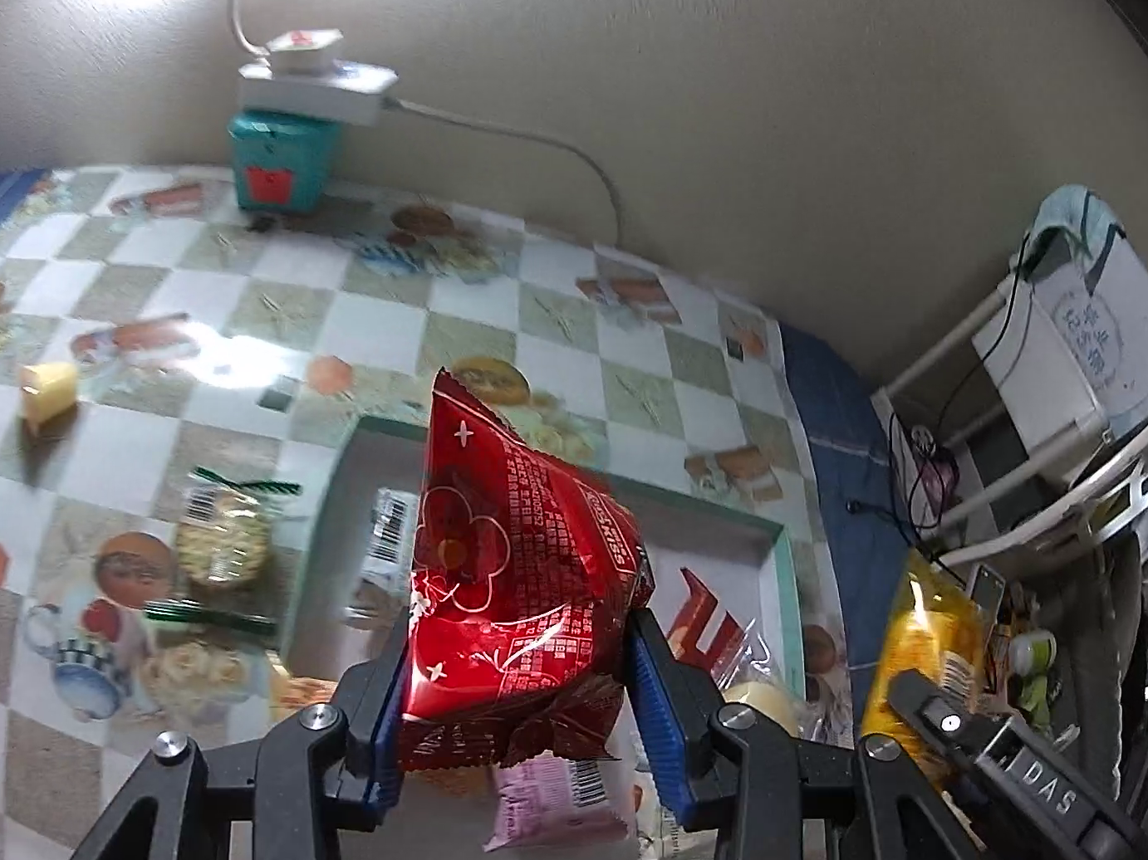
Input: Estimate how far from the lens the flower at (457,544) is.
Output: 10.2 centimeters
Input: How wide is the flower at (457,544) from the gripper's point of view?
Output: 1.9 centimeters
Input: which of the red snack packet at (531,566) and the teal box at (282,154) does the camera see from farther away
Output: The teal box
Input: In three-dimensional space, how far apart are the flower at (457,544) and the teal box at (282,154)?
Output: 34.7 centimeters
